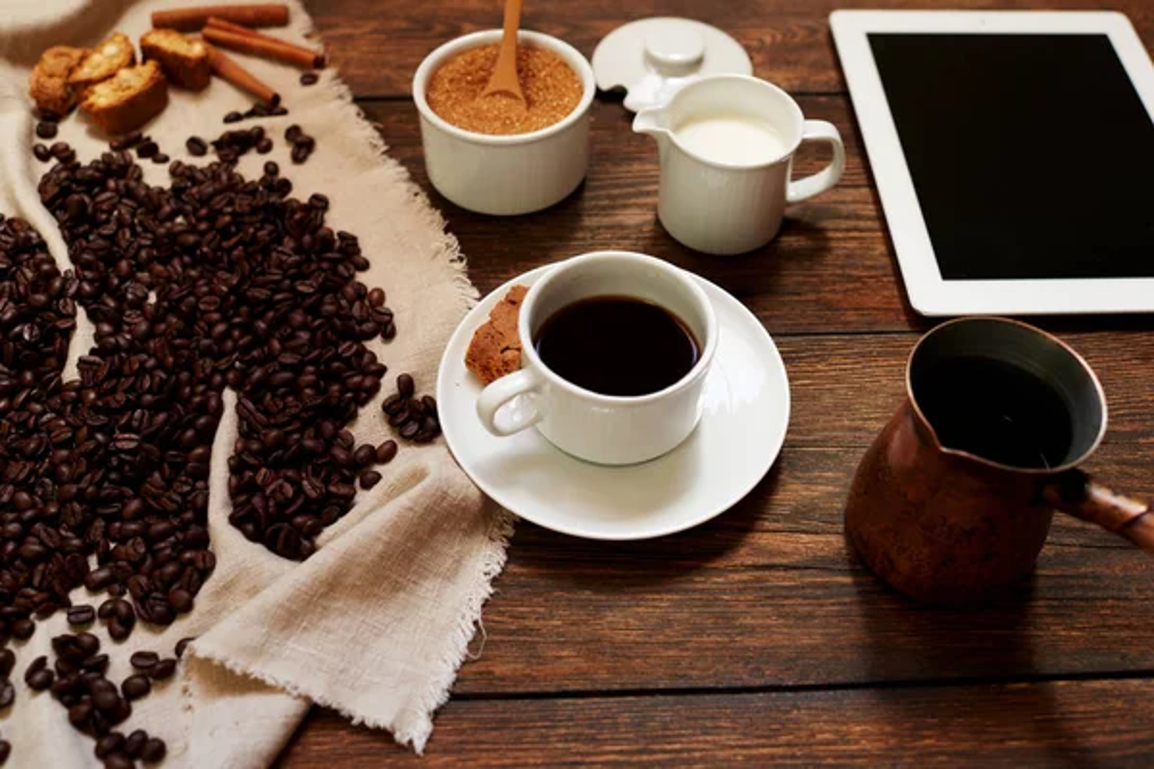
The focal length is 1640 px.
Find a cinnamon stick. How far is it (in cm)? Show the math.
Position in the image: (264, 37)
Edges: (208, 20), (324, 58)
Apparent size = √((324 - 208)² + (58 - 20)²) = 122 px
True size ≈ 6.8 cm
Distance from the camera = focal length × true size / apparent size = 1640 × 6.8 / 122 = 91.4 cm
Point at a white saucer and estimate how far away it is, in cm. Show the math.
Position in the image: (633, 487)
Edges: (456, 460), (787, 425)
Apparent size = √((787 - 456)² + (460 - 425)²) = 333 px
True size ≈ 14.3 cm
Distance from the camera = focal length × true size / apparent size = 1640 × 14.3 / 333 = 70.4 cm
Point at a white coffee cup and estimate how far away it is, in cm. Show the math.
Position in the image: (591, 408)
Edges: (543, 433), (685, 272)
Apparent size = √((685 - 543)² + (433 - 272)²) = 215 px
True size ≈ 9.1 cm
Distance from the camera = focal length × true size / apparent size = 1640 × 9.1 / 215 = 69.4 cm
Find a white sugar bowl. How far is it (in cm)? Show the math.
Position in the image: (504, 154)
Edges: (422, 129), (587, 154)
Apparent size = √((587 - 422)² + (154 - 129)²) = 167 px
True size ≈ 8.2 cm
Distance from the camera = focal length × true size / apparent size = 1640 × 8.2 / 167 = 80.5 cm
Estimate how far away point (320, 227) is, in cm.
81.8
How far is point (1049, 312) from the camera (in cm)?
77.7
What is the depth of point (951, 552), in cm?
64.5
